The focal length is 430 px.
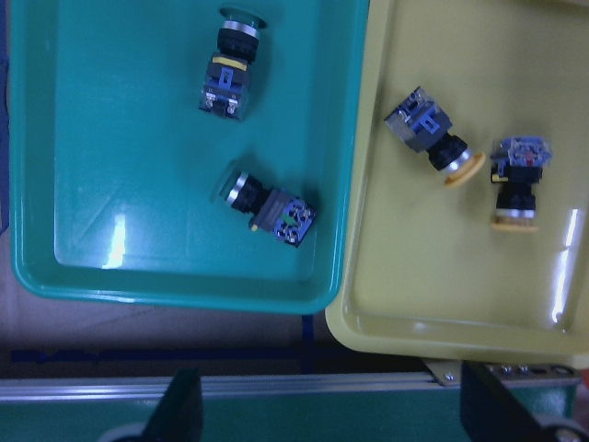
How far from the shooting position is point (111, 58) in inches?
12.71

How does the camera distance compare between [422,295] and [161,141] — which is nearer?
[161,141]

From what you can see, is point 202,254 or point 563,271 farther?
point 563,271

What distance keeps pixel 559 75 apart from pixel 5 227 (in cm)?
46.6

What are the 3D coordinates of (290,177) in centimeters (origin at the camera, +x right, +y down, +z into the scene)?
(-0.5, -3.5, 34.5)

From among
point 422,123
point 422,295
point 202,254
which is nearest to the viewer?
point 422,123

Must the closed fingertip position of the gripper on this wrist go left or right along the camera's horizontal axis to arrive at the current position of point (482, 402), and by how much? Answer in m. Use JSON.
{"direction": "right", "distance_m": 0.044}

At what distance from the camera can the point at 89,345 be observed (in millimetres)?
357

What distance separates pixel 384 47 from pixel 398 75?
0.03 meters

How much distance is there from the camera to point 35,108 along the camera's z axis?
12.26 inches

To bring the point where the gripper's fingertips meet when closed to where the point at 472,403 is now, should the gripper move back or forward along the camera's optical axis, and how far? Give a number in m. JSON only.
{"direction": "back", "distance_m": 0.026}

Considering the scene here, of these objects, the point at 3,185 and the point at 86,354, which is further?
the point at 86,354

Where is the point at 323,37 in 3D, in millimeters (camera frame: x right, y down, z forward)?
(21, -143, 333)

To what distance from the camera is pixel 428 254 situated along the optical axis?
36.8 centimetres

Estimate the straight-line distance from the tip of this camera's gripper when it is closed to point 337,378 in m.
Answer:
0.18

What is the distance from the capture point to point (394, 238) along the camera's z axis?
364 millimetres

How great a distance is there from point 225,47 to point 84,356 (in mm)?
274

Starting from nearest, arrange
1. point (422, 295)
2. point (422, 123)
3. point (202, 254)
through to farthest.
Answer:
point (422, 123) < point (202, 254) < point (422, 295)

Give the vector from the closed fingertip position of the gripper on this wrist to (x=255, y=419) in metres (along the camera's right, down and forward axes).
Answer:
(-0.041, 0.084, 0.146)

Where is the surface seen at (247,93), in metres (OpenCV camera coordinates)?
(-0.037, -0.095, 0.319)

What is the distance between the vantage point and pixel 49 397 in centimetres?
29.4

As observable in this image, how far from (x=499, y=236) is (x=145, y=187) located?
30.0 centimetres

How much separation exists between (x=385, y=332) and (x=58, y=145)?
11.68 inches

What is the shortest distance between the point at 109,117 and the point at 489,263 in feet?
1.10

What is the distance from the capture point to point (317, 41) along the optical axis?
33.3 cm

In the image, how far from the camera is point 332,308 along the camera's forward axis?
34.1 centimetres

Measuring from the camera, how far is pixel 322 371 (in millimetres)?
378
